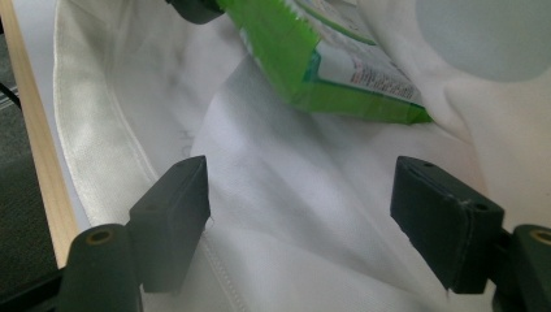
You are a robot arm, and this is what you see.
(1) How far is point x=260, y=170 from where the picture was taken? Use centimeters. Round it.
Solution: approximately 14 centimeters
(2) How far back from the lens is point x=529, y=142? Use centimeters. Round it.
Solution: approximately 13 centimeters
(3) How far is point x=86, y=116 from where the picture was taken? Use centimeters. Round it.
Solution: approximately 13 centimeters
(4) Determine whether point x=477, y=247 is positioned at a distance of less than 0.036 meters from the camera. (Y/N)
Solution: N
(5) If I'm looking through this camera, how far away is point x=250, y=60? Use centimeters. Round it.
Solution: approximately 16 centimeters
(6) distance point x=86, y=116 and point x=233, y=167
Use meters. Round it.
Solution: approximately 0.07 meters
